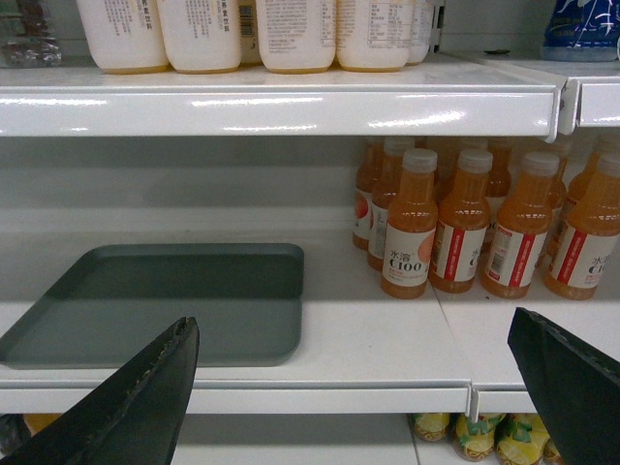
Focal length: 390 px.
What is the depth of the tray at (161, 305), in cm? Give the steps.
Real size: about 35.4 cm
Endpoints: (31, 307), (301, 303)
Apparent size = sqrt((301 - 31)^2 + (307 - 303)^2) = 270 px
Depth = focal length * real size / apparent size = 390 * 35.4 / 270 = 51.1 cm
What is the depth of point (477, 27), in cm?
55.2
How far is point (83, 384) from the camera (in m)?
0.41
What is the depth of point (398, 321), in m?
0.49
